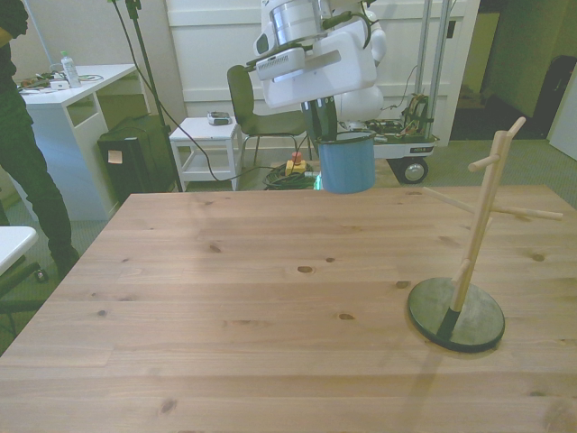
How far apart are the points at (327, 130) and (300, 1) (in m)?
0.173
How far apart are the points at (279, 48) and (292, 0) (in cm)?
7.8
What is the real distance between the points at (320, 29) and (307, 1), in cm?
3.7
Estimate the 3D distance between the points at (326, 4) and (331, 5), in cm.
1.1
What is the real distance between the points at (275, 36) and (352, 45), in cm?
12.3
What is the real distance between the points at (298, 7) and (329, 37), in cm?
5.6
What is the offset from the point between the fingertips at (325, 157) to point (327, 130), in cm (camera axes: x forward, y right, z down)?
-2.4, 0.2, -3.7
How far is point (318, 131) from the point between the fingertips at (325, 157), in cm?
4.4
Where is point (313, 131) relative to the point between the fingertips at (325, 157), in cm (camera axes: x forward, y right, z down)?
-1.5, -2.0, -3.8
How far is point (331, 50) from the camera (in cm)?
46.8
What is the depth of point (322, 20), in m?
0.469
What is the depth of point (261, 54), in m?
0.547
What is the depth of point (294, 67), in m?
0.525
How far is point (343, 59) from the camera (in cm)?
45.7
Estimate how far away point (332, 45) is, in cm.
46.1
